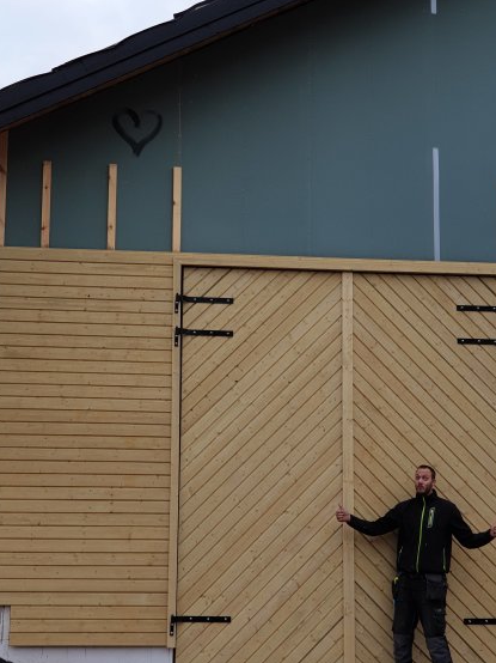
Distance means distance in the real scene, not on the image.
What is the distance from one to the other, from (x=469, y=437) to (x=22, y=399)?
12.4ft

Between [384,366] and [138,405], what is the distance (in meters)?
2.13

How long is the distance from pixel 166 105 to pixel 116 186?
83 centimetres

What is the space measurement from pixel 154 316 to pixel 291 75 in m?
2.45

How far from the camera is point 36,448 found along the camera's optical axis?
9.02m

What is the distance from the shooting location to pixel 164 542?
9038mm

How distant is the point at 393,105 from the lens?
989cm

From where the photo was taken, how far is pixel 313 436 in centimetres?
939

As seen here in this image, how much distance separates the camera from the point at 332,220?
9.66 m

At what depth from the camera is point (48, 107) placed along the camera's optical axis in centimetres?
883

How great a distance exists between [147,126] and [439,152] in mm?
2583

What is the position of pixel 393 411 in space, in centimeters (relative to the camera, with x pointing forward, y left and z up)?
(951, -124, -68)

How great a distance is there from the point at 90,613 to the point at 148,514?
2.96ft

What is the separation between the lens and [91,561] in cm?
894

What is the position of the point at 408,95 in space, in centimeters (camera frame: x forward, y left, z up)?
(992, -142, 210)

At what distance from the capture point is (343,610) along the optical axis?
30.2 ft

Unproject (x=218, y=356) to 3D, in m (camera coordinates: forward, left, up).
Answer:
(9.39, 0.25, -0.21)

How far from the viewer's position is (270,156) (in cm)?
967
